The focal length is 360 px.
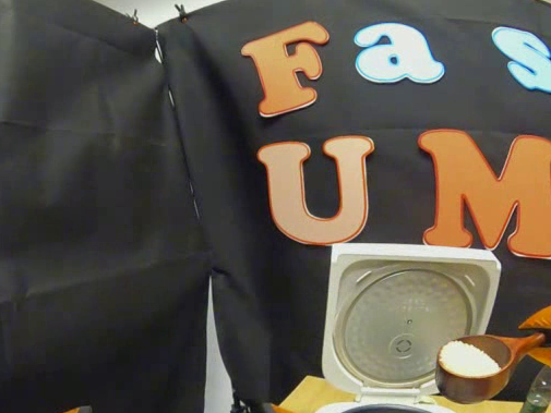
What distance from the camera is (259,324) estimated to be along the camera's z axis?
1.021m

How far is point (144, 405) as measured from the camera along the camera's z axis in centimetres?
76.5

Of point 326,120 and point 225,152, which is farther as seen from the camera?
point 225,152

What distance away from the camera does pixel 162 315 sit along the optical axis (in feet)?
2.722

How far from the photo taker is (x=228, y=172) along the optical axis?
106.2cm

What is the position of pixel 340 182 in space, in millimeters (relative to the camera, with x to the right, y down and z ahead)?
(168, -72, 878)

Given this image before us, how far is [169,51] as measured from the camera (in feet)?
3.766

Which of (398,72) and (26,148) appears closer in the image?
(26,148)

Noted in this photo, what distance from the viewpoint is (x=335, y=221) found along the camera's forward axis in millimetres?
886

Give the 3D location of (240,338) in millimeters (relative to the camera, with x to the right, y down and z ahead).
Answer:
(-95, 466, 1018)

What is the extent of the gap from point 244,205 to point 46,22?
832 mm

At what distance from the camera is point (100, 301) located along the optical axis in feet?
2.082

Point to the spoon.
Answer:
(478, 365)

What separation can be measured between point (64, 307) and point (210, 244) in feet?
1.848

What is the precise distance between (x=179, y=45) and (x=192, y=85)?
22.2 centimetres

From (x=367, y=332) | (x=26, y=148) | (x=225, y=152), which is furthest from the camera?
(x=225, y=152)

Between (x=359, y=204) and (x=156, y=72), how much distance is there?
82.4cm

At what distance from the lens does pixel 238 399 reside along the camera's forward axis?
1015 mm
